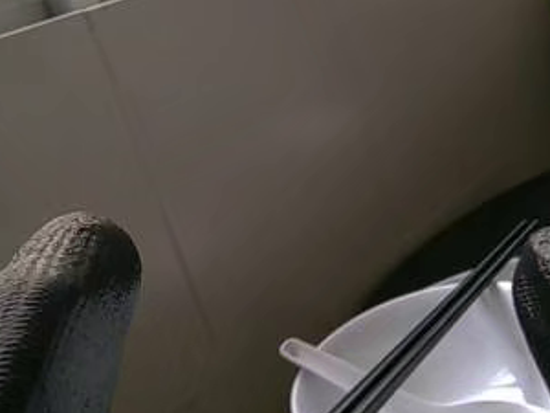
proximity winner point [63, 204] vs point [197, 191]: point [63, 204]
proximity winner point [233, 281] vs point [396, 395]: point [396, 395]
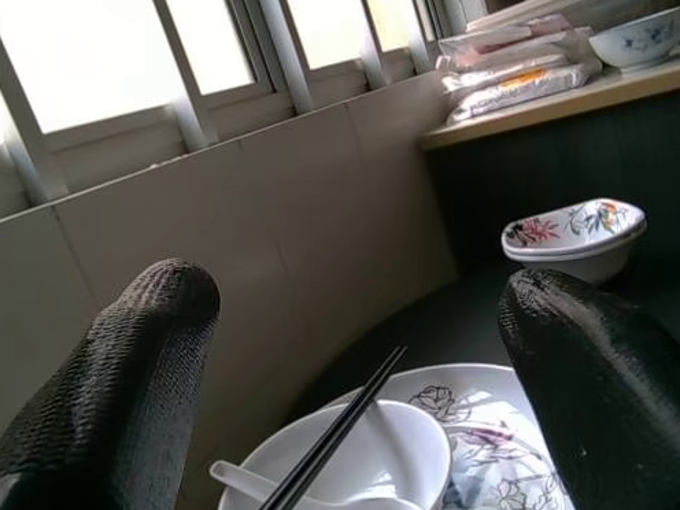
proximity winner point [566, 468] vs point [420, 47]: point [566, 468]
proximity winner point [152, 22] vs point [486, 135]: point [152, 22]
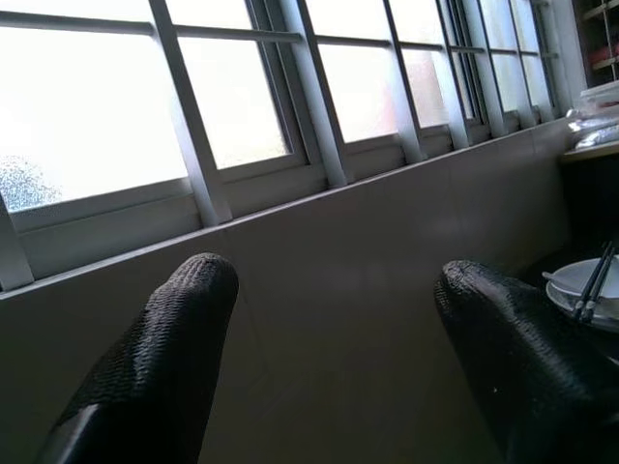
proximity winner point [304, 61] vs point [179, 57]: point [179, 57]
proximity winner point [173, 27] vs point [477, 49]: point [173, 27]
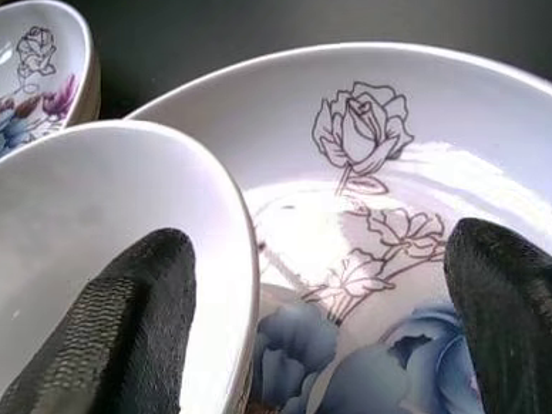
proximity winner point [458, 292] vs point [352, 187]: point [458, 292]
